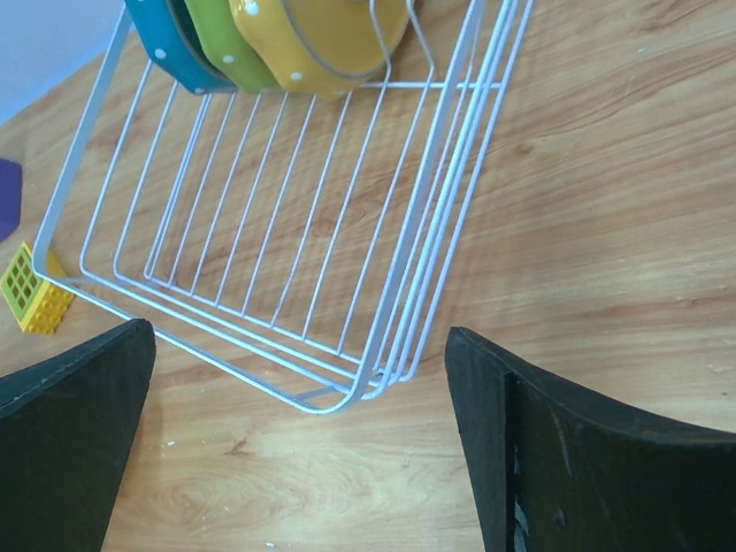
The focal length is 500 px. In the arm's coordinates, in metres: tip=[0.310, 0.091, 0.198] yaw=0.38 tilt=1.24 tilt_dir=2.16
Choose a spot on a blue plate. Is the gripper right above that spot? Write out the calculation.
Blue plate: at (154, 22)
Going straight down, the gripper lands at: (470, 378)
Gap right in the image ≈ -0.135 m
Gap up in the image ≈ 0.217 m
Image right, in the arm's axes = (cos(yaw), sin(yaw)) = (cos(0.38), sin(0.38)) = (0.929, 0.371)
Image up, in the arm's axes = (-sin(yaw), cos(yaw)) = (-0.371, 0.929)
Move = gap right * image right + gap up * image up = -0.135 * (0.929, 0.371) + 0.217 * (-0.371, 0.929) = (-0.206, 0.152) m
Goal = tip + move = (0.310, 0.091) + (-0.206, 0.152) = (0.104, 0.243) m
Length of the move = sqrt((-0.206)^2 + 0.152^2) = 0.256 m
Lined up (within 0.02 m)? 0.256 >= 0.02, so no
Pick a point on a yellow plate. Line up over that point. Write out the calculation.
Yellow plate: at (313, 37)
Going straight down, the gripper lands at: (470, 378)
Gap right in the image ≈ -0.038 m
Gap up in the image ≈ 0.183 m
Image right, in the arm's axes = (cos(yaw), sin(yaw)) = (cos(0.38), sin(0.38)) = (0.929, 0.371)
Image up, in the arm's axes = (-sin(yaw), cos(yaw)) = (-0.371, 0.929)
Move = gap right * image right + gap up * image up = -0.038 * (0.929, 0.371) + 0.183 * (-0.371, 0.929) = (-0.103, 0.156) m
Goal = tip + move = (0.310, 0.091) + (-0.103, 0.156) = (0.207, 0.247) m
Length of the move = sqrt((-0.103)^2 + 0.156^2) = 0.187 m
Lined up before moving (within 0.02 m)? 0.187 >= 0.02, so no
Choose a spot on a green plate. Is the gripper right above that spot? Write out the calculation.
Green plate: at (231, 56)
Going straight down, the gripper lands at: (470, 378)
Gap right in the image ≈ -0.094 m
Gap up in the image ≈ 0.191 m
Image right, in the arm's axes = (cos(yaw), sin(yaw)) = (cos(0.38), sin(0.38)) = (0.929, 0.371)
Image up, in the arm's axes = (-sin(yaw), cos(yaw)) = (-0.371, 0.929)
Move = gap right * image right + gap up * image up = -0.094 * (0.929, 0.371) + 0.191 * (-0.371, 0.929) = (-0.158, 0.143) m
Goal = tip + move = (0.310, 0.091) + (-0.158, 0.143) = (0.152, 0.234) m
Length of the move = sqrt((-0.158)^2 + 0.143^2) = 0.213 m
Lined up (within 0.02 m)? 0.213 >= 0.02, so no
